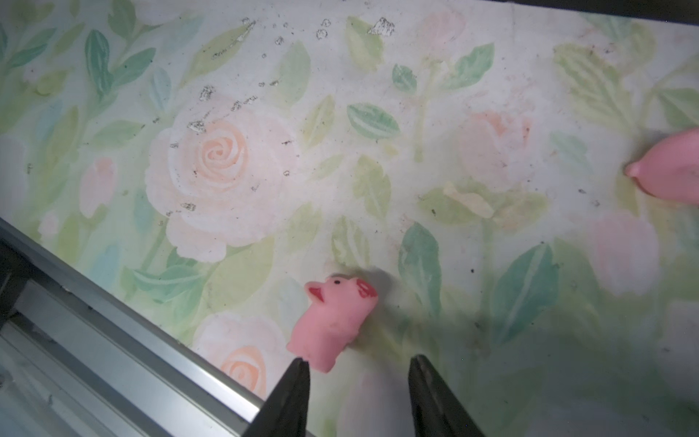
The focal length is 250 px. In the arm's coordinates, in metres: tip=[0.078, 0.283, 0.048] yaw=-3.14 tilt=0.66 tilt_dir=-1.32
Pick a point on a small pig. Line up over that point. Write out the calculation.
Small pig: at (333, 318)
Where the gripper would land: (367, 339)
Gap right in the picture ≈ -0.012 m
Gap up in the picture ≈ 0.013 m
Picture right, in the arm's axes = (cos(yaw), sin(yaw)) = (cos(-3.14), sin(-3.14)) = (-1.000, -0.002)
Picture up, in the arm's axes = (-sin(yaw), cos(yaw)) = (0.002, -1.000)
Move = gap right × picture right + gap up × picture up = -0.012 × (-1.000, -0.002) + 0.013 × (0.002, -1.000) = (0.012, -0.013) m
Goal = tip + move = (0.078, 0.283) + (0.012, -0.013) = (0.090, 0.270) m
Length of the move = √(0.012² + (-0.013)²) = 0.018 m
Lined up before moving (within 0.02 m)? 0.018 < 0.02, so yes
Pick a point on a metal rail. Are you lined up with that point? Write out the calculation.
Metal rail: at (113, 328)
Where the gripper would land: (367, 339)
Gap right in the picture ≈ -0.167 m
Gap up in the picture ≈ -0.002 m
Picture right, in the arm's axes = (cos(yaw), sin(yaw)) = (cos(-3.14), sin(-3.14)) = (-1.000, -0.002)
Picture up, in the arm's axes = (-sin(yaw), cos(yaw)) = (0.002, -1.000)
Move = gap right × picture right + gap up × picture up = -0.167 × (-1.000, -0.002) + (-0.002) × (0.002, -1.000) = (0.167, 0.002) m
Goal = tip + move = (0.078, 0.283) + (0.167, 0.002) = (0.245, 0.285) m
Length of the move = √(0.167² + 0.002²) = 0.167 m
Lined up (within 0.02 m)? 0.167 ≥ 0.02, so no
